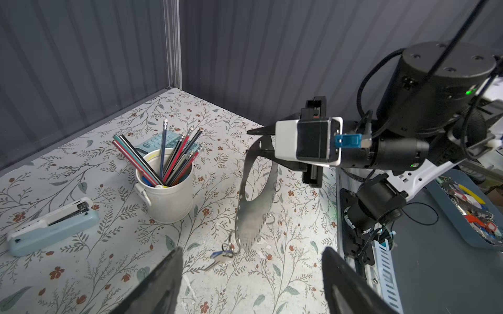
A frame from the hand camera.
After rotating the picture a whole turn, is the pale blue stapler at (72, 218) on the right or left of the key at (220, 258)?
left
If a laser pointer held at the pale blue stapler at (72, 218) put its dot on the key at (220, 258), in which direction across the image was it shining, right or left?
right
